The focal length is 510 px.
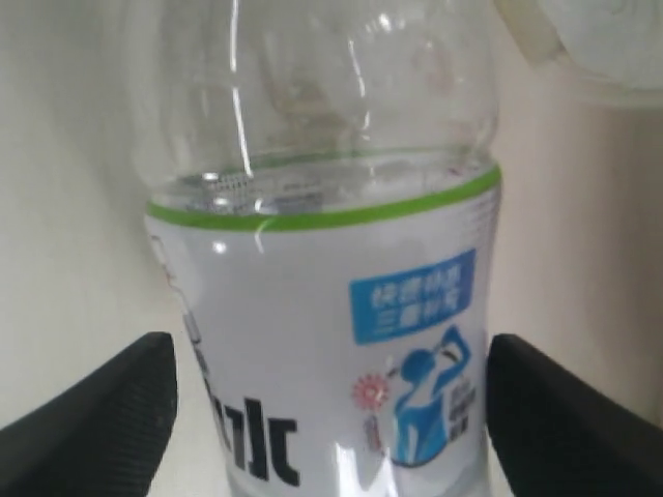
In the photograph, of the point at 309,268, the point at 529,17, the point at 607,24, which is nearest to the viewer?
the point at 309,268

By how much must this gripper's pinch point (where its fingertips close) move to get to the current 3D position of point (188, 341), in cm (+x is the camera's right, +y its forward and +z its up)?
(-4.1, 2.5, 0.2)

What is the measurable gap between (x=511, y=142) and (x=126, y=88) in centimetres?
10.6

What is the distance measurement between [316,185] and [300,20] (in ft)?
0.240

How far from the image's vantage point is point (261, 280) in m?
0.078

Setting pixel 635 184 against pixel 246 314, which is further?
pixel 635 184

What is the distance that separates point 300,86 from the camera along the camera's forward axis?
0.442 ft

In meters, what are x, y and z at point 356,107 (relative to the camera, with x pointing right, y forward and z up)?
(0.007, 0.139, 0.033)

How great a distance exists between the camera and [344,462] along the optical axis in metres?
0.087

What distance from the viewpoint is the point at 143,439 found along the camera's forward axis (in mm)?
97

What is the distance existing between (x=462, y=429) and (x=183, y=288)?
5.6cm

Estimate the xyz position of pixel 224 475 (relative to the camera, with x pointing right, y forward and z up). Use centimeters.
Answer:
(-3.2, 15.7, -7.6)

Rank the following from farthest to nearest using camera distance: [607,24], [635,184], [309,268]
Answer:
[635,184] > [607,24] > [309,268]

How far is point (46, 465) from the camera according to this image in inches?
2.61

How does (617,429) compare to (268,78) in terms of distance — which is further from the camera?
(268,78)

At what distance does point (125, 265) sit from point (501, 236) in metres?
0.109

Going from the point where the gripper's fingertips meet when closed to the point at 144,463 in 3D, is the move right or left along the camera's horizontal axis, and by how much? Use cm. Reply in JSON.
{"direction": "left", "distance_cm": 3.7}

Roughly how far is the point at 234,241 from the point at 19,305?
0.285ft

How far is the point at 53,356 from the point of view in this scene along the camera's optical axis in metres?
0.137

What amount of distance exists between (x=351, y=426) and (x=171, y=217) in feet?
0.149

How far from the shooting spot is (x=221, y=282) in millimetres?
81

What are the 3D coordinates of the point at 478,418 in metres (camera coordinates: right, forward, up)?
(0.029, 0.099, -0.037)

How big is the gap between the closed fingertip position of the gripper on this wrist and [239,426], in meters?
0.033

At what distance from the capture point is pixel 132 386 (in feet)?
0.301

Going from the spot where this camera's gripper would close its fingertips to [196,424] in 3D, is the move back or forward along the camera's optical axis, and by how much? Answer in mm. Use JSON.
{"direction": "forward", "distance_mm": 31}

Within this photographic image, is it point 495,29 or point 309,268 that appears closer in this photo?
point 309,268

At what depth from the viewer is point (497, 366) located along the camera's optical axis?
10.8cm
